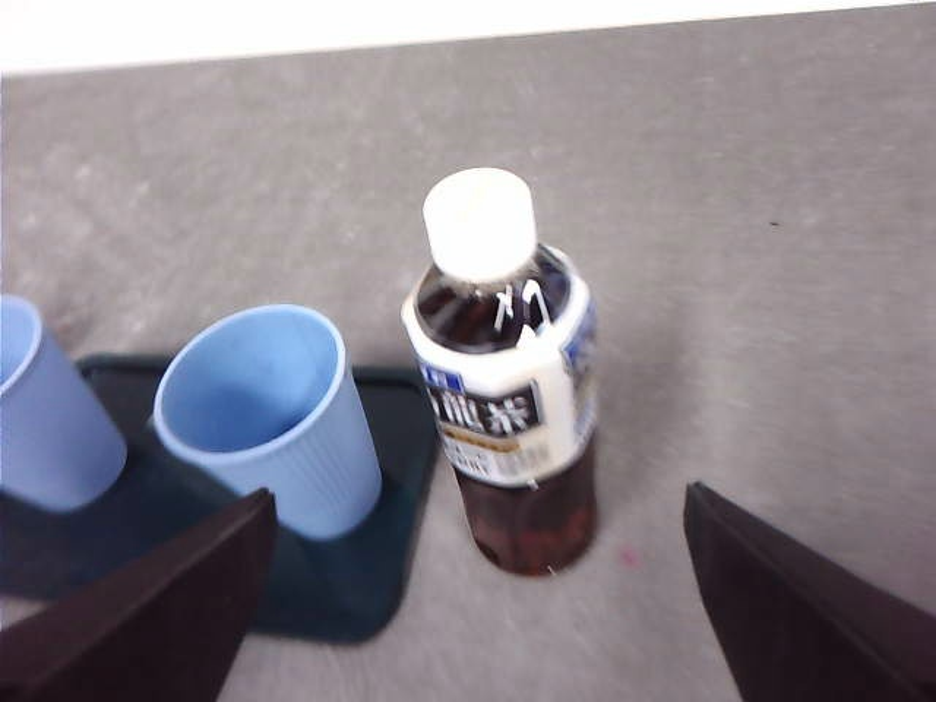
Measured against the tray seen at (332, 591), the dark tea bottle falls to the right in the image.
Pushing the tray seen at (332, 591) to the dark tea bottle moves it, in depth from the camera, closer
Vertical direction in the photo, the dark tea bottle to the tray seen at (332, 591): down.
